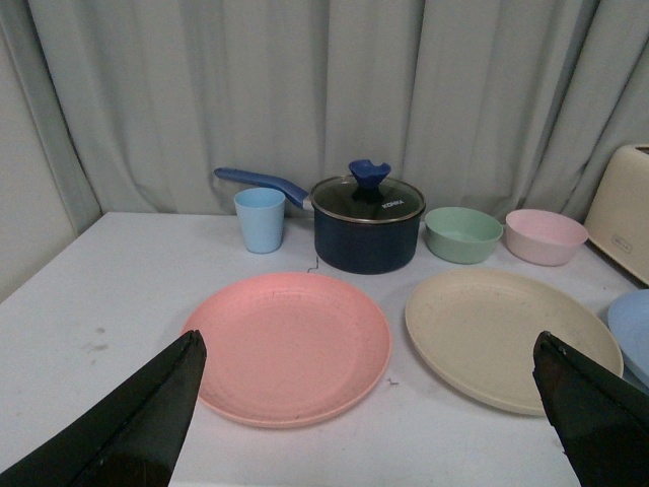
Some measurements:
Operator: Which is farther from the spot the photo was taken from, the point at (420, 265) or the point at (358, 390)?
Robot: My answer is the point at (420, 265).
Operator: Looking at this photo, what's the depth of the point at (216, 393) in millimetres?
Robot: 390 mm from the camera.
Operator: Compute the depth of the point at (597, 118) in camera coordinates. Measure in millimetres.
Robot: It's about 600 mm away.
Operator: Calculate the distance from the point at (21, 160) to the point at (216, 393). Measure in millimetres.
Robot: roughly 436 mm
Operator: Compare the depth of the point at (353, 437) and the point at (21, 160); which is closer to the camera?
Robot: The nearer one is the point at (353, 437).
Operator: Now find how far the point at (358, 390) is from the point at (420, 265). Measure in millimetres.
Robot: Roughly 269 mm.
